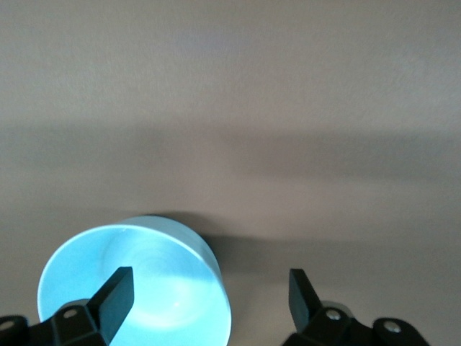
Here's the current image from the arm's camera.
Q1. What's the lateral misalignment of the light blue bowl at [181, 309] relative to the jaws? In m, please. Digits only. Positive means right.
A1. -0.028

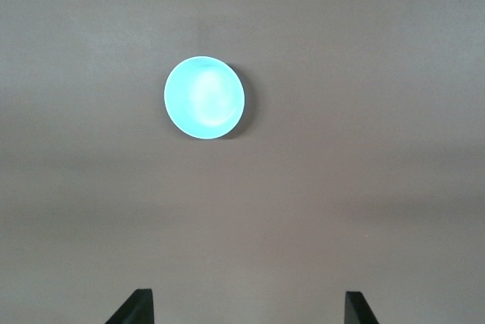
Q2. What's the lateral misalignment of the light blue bowl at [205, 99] relative to the jaws? In m, please. Digits only. Count right as positive.
A2. -0.096

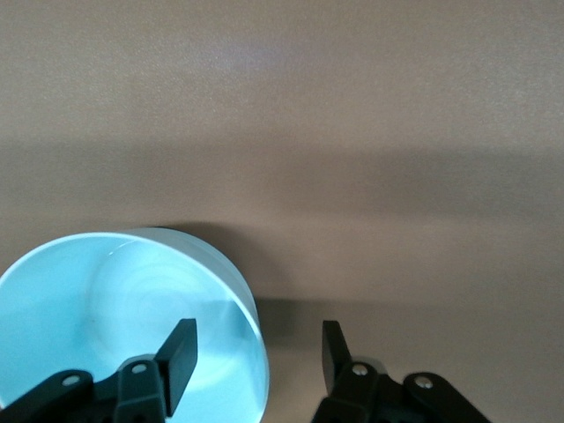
Q3. What's the lateral misalignment of the light blue bowl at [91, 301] relative to the jaws? In m, please. Digits only. Positive means right.
A3. -0.088

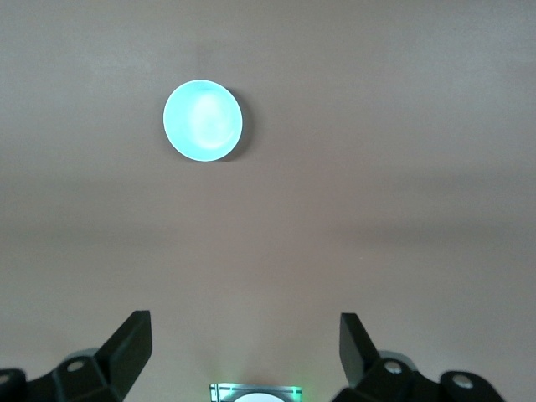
Q4. What's the lateral misalignment of the light blue bowl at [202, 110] relative to the jaws? In m, please. Digits only. Positive means right.
A4. -0.095

